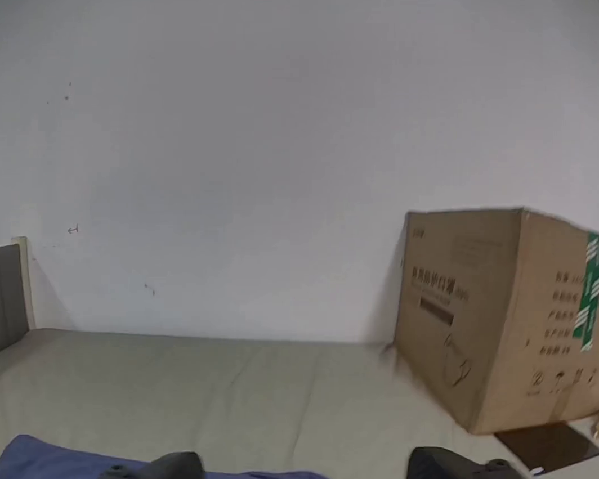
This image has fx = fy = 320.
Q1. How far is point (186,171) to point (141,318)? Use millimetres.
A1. 560 millimetres

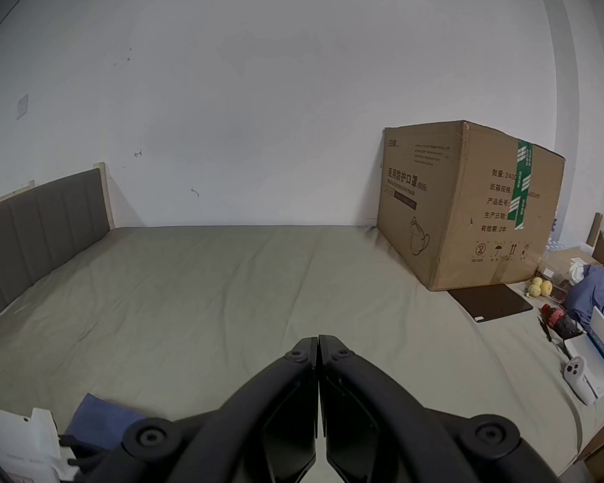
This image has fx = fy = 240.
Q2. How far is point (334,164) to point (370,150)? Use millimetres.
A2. 190 millimetres

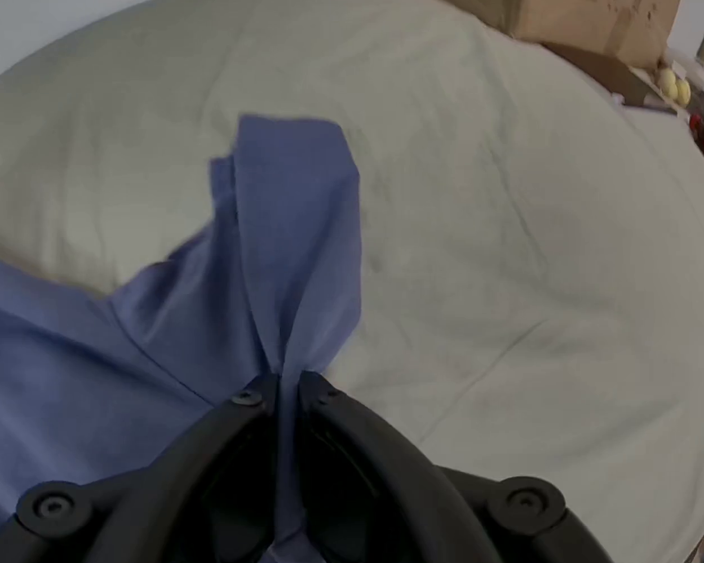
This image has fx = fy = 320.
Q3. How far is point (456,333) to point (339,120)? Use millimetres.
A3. 177 millimetres

